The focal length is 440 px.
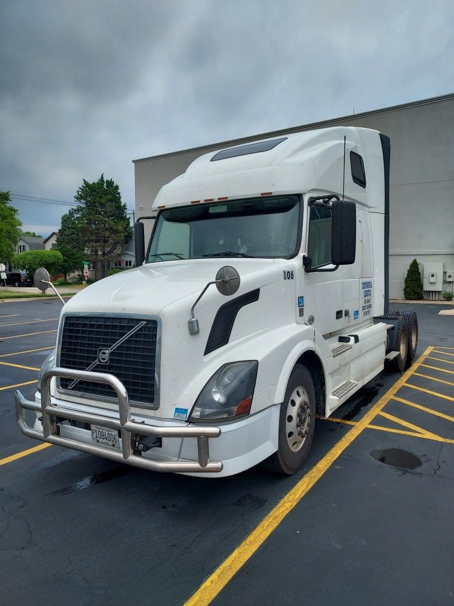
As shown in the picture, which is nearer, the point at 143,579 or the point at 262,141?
the point at 143,579

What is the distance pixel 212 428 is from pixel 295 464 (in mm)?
1431

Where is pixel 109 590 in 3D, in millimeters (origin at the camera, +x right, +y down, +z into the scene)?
(-716, 1747, 2689)

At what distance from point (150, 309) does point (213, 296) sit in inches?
19.8

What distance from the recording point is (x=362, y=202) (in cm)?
602

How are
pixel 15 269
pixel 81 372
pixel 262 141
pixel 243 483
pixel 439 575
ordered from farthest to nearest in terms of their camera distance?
pixel 15 269, pixel 262 141, pixel 243 483, pixel 81 372, pixel 439 575

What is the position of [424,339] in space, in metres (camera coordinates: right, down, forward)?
(5.43, 0.99, 12.20)

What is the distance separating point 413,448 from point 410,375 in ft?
11.4

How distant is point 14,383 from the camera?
778cm

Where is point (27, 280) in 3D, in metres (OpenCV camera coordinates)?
(-23.46, -2.67, 52.00)

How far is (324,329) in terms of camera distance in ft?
16.0

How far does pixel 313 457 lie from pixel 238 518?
1.31 meters

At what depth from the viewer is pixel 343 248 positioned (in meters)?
4.21

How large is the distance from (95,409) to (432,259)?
77.9 feet

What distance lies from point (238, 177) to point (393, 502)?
337 centimetres

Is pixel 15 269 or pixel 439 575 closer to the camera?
pixel 439 575

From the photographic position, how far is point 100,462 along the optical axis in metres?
4.52

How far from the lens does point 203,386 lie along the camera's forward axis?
3250 mm

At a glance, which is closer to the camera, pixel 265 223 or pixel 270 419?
pixel 270 419

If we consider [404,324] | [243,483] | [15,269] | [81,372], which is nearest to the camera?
[81,372]

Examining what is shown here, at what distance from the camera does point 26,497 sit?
383 cm

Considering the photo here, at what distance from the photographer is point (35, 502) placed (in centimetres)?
376

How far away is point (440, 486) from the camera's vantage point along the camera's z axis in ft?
12.6
